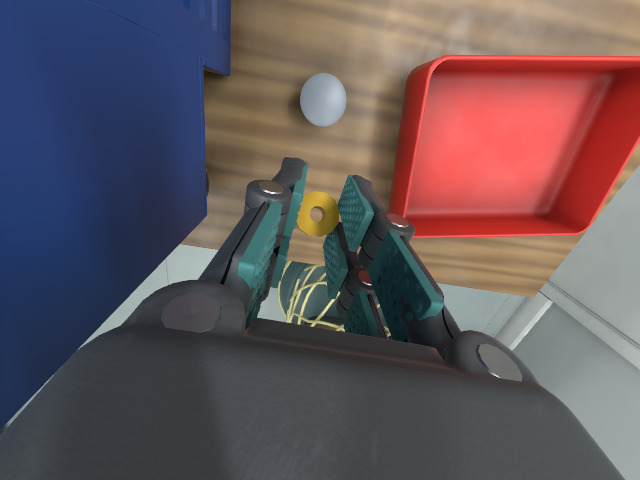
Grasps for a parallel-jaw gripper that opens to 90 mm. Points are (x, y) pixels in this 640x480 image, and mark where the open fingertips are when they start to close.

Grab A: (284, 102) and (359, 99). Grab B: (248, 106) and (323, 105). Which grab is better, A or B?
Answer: A

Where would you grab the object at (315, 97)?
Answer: [[293, 77], [349, 125]]

